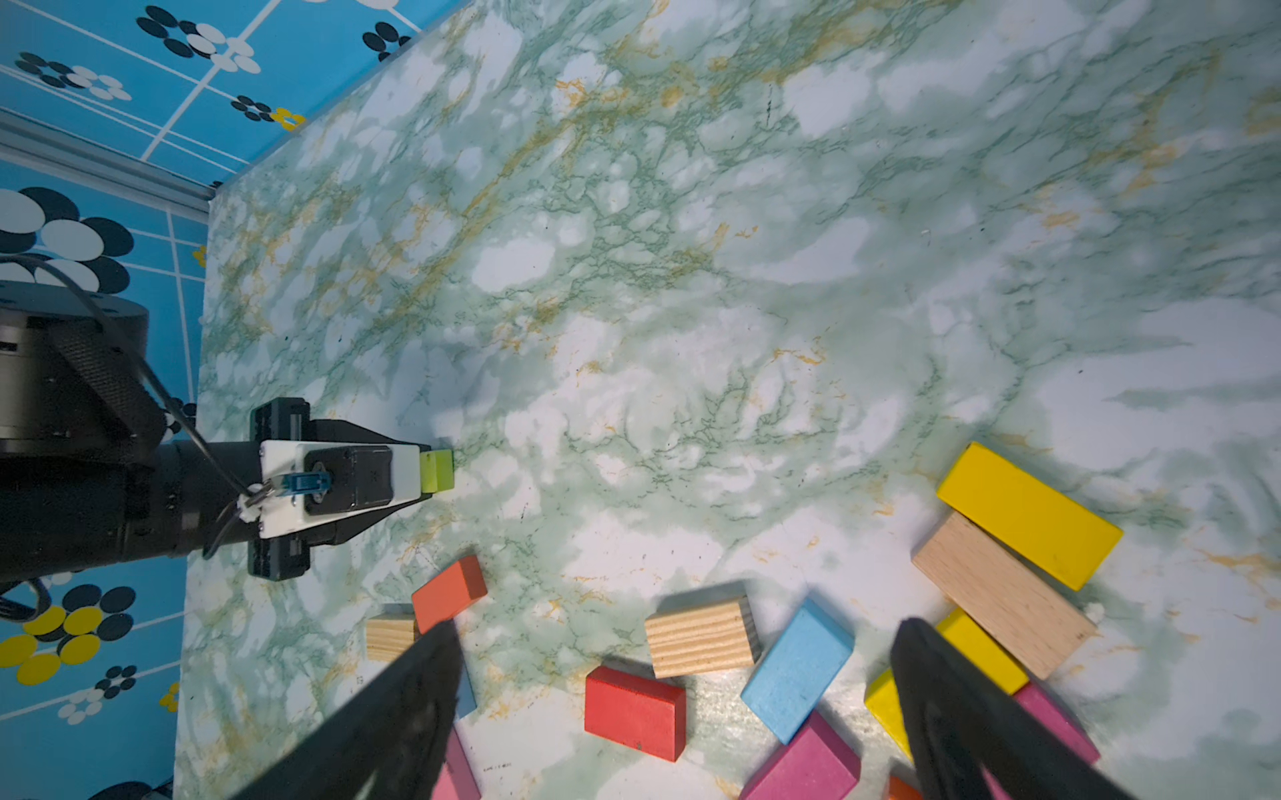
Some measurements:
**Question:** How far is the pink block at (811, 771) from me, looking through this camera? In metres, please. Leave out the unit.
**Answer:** 0.204

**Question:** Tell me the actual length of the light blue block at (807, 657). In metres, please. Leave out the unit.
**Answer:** 0.058

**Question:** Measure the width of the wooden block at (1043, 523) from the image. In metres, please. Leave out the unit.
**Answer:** 0.027

